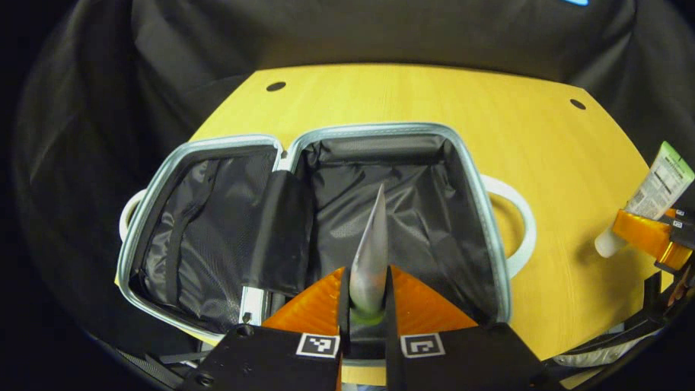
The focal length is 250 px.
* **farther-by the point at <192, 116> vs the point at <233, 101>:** 18.3cm
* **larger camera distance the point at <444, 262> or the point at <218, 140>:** the point at <218, 140>
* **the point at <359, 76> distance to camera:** 55.5cm
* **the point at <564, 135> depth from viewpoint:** 35.2cm
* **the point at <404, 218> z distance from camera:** 29.5cm
